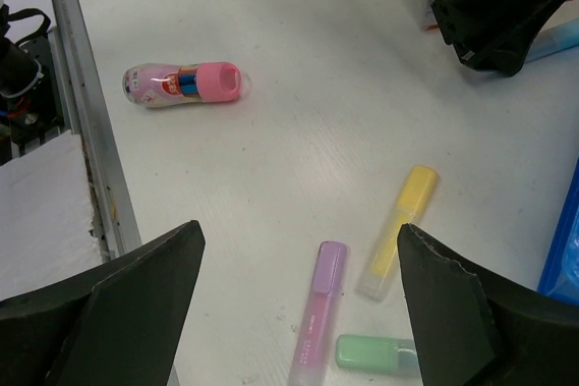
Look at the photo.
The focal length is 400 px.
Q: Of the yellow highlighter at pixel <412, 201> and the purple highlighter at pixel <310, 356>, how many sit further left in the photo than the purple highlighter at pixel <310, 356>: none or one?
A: None.
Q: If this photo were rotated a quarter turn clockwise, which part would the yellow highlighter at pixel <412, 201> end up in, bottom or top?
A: Bottom.
